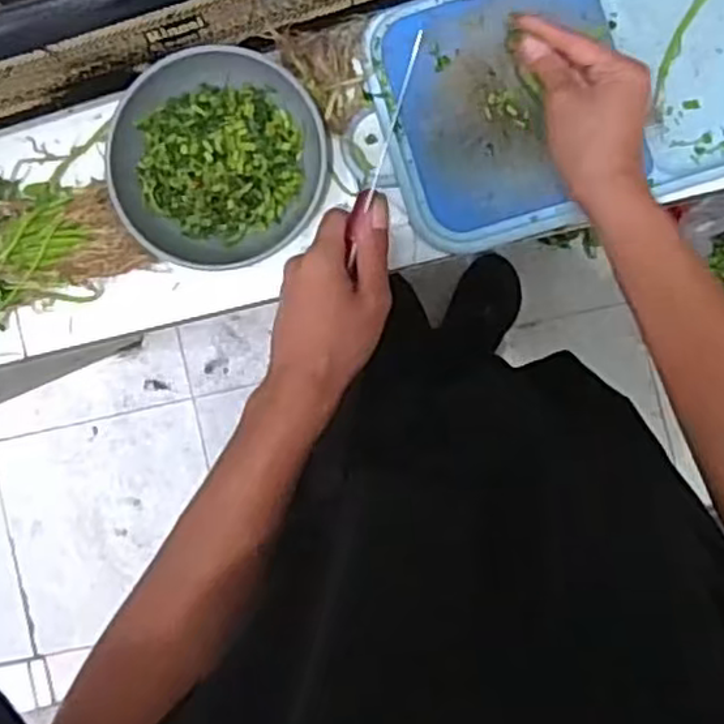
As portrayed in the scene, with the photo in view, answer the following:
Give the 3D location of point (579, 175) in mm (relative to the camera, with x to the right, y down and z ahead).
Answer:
(139, -122, 527)

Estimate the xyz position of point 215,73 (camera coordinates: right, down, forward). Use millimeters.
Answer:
(-113, -222, 605)

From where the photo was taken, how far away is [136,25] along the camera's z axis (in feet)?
1.793

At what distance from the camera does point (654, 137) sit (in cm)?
60.7

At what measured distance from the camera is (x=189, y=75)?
0.605 metres

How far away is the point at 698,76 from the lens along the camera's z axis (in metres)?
0.606

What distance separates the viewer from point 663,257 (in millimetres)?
494

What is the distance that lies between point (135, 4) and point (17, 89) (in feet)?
0.378

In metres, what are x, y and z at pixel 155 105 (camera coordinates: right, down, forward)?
(-0.158, -0.198, 0.605)

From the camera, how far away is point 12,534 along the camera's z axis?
153.5 centimetres

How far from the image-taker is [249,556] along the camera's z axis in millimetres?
490

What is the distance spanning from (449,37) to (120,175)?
0.265 metres

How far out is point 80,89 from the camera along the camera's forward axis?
0.587 metres

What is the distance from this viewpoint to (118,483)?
152.5 centimetres
